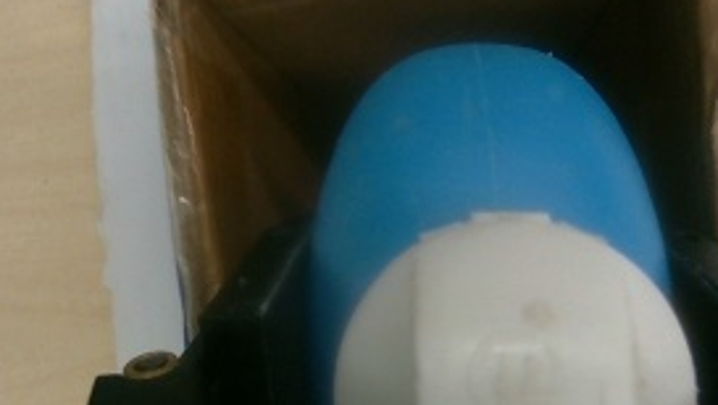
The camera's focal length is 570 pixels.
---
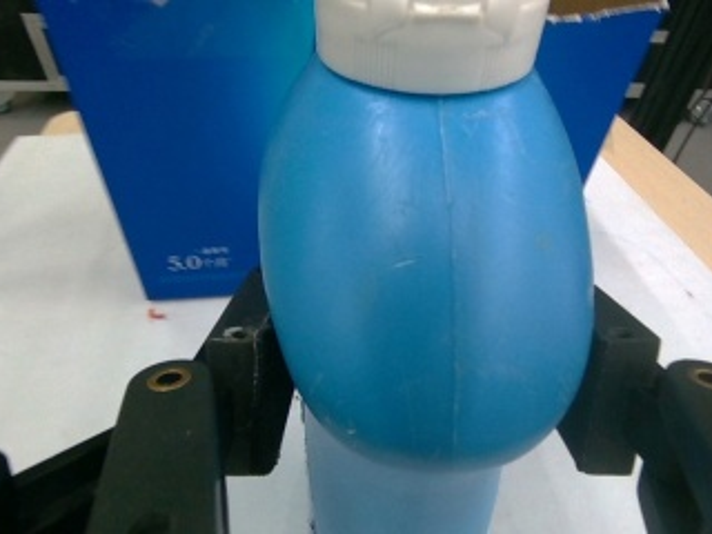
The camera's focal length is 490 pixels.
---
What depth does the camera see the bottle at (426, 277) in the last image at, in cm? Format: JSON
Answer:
{"result_cm": 5.6}
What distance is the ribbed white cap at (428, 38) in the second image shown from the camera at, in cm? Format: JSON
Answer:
{"result_cm": 4.9}
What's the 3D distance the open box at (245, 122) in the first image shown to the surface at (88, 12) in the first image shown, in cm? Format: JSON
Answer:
{"result_cm": 23.0}
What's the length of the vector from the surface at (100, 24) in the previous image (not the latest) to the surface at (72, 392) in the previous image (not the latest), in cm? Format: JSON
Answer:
{"result_cm": 19.1}
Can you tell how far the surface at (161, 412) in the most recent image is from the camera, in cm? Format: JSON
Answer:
{"result_cm": 6.1}
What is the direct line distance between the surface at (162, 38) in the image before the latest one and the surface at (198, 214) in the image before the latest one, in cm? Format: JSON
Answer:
{"result_cm": 3.3}
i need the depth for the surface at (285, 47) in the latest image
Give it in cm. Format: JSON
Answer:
{"result_cm": 19.1}
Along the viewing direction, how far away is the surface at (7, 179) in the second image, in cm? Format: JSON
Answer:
{"result_cm": 36.9}
